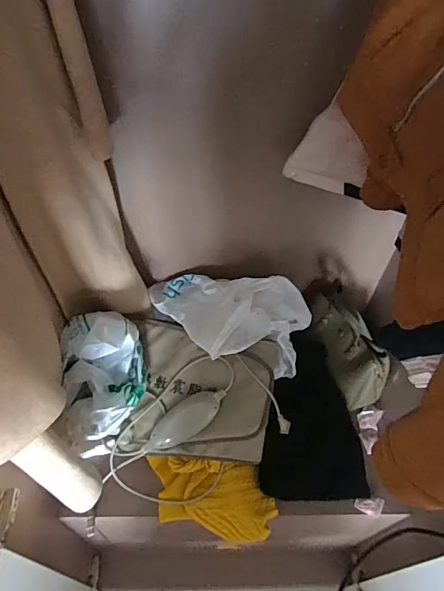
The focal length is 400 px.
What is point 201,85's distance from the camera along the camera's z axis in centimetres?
66.0

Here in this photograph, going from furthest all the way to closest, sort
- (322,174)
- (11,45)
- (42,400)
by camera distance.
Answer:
(322,174), (11,45), (42,400)

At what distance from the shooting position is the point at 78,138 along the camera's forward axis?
0.580 metres

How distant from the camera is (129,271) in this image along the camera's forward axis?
817mm

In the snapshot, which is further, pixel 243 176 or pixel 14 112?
pixel 243 176

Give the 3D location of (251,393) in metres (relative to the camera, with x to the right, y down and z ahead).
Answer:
(0.059, 0.196, 0.796)

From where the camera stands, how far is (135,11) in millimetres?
559

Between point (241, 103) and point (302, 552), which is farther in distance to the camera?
point (302, 552)

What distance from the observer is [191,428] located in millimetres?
805

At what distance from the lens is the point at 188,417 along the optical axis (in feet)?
2.653

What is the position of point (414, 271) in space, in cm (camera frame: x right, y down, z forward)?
(19.2, -2.4, 39.9)

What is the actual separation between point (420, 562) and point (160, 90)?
1112 millimetres

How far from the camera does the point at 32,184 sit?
0.560m

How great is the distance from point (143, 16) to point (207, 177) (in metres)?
0.289

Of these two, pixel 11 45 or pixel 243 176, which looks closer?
pixel 11 45

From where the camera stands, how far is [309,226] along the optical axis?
86.5cm

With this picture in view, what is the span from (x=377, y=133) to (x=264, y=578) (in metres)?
1.071

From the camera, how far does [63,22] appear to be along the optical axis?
0.487 m

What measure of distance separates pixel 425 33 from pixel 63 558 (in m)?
1.036

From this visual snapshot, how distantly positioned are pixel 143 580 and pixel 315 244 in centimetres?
95.2

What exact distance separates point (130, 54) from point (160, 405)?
2.059 ft

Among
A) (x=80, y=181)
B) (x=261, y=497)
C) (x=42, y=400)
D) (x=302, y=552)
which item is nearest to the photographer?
(x=42, y=400)

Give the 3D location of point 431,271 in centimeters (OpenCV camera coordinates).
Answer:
(19.7, -2.3, 37.5)
